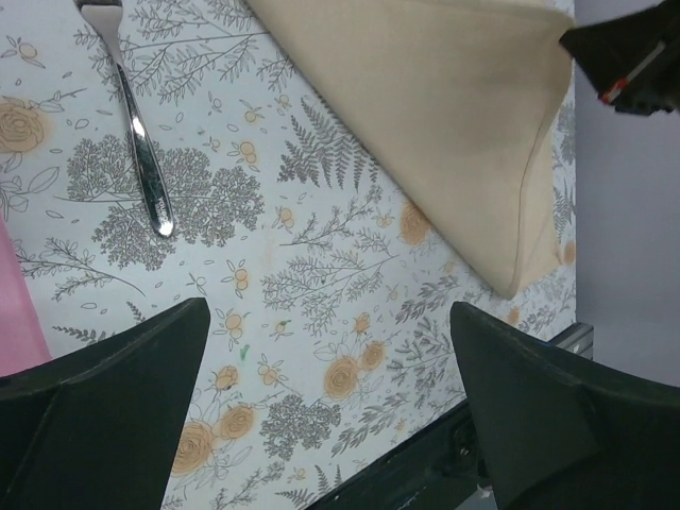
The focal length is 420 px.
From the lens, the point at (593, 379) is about 7.7 centimetres away.
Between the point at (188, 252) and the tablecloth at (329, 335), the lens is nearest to the point at (188, 252).
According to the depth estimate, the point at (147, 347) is 10.1 centimetres from the camera.
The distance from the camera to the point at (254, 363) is 33.6 centimetres.
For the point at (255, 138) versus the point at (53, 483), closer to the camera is the point at (53, 483).
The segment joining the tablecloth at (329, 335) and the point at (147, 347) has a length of 28.6 centimetres.
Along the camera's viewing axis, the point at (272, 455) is 35.4 centimetres out.
